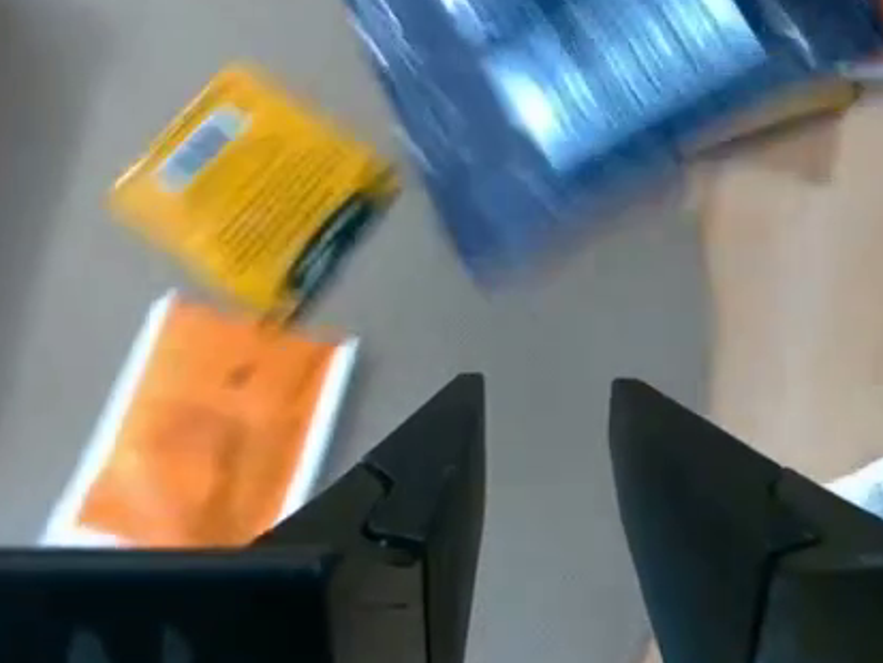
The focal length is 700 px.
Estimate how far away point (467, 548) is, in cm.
8.5
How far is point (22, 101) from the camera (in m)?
0.248
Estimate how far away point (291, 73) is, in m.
0.253
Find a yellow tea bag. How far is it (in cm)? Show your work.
Location: (257, 191)
Edge pixels: (170, 126), (343, 257)
Size in the image = sqrt((343 - 170)^2 + (257 - 126)^2) = 217 px
Actual size: about 7.0 cm
Depth = focal length * actual size / size in the image = 700 * 7.0 / 217 = 22.6 cm
